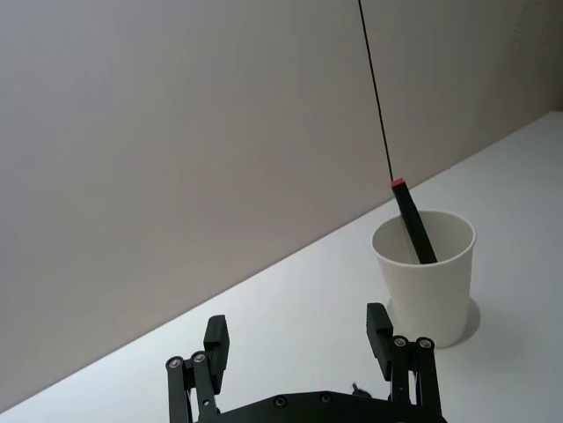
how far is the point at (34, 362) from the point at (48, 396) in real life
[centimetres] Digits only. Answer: 4.4
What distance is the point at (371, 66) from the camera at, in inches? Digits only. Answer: 20.3
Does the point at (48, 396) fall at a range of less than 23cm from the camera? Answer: no
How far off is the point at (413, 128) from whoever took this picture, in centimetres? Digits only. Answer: 58.6
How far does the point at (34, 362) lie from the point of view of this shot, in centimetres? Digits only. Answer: 42.1
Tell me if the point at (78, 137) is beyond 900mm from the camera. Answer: no
